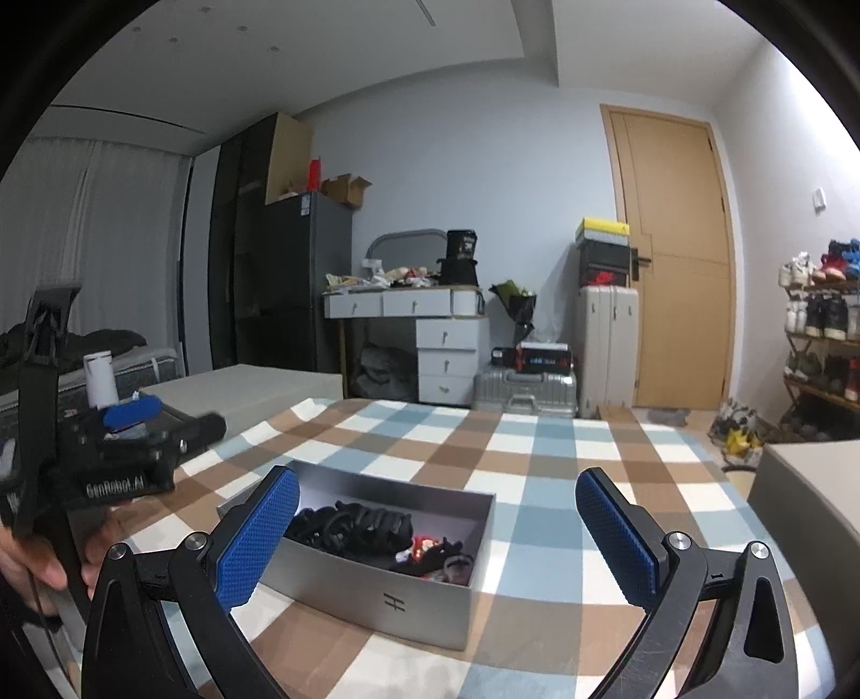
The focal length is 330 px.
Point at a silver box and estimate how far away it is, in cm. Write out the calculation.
Pixel: (500, 389)
Edge pixels: (474, 387), (575, 396)
Size in the image = √((575 - 474)² + (396 - 387)²) = 101 px
True size ≈ 46.1 cm
Depth = focal length · true size / size in the image = 330 · 46.1 / 101 = 150.6 cm
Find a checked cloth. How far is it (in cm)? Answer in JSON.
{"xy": [553, 620], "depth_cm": 16.4}
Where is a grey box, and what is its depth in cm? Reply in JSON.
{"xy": [401, 605], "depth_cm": 14.9}
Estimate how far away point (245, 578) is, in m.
0.06
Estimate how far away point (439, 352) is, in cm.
178.8
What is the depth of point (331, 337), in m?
2.12
